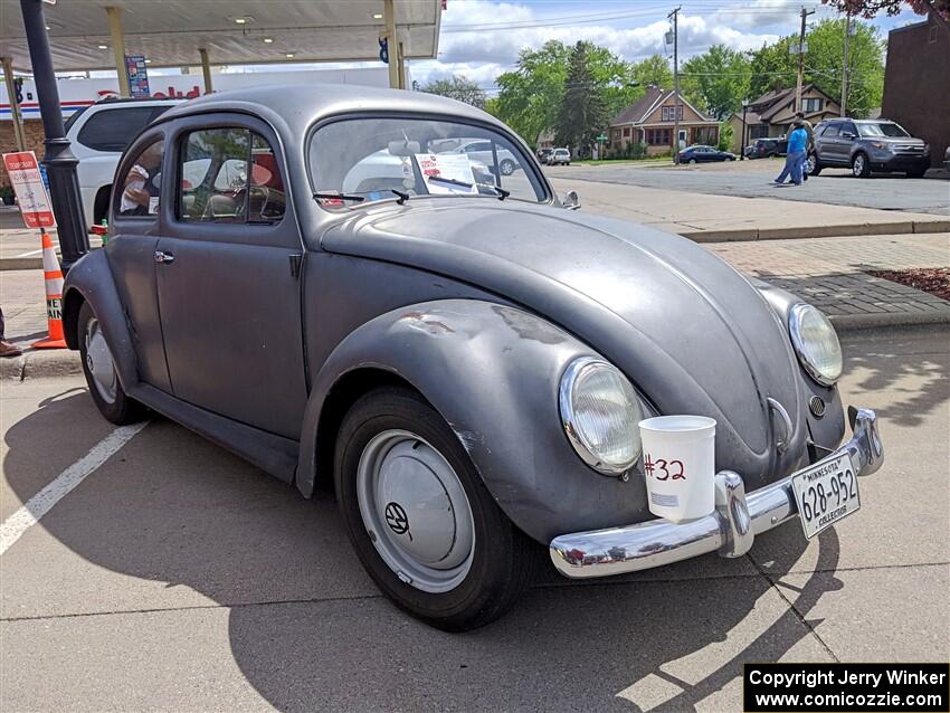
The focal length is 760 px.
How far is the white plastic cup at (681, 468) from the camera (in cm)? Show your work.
Edges: (677, 415), (677, 522)
Actual size ~ 27.8 cm
Size in the image = 522 - 415 = 107 px
Depth = focal length * actual size / size in the image = 760 * 27.8 / 107 = 197.5 cm
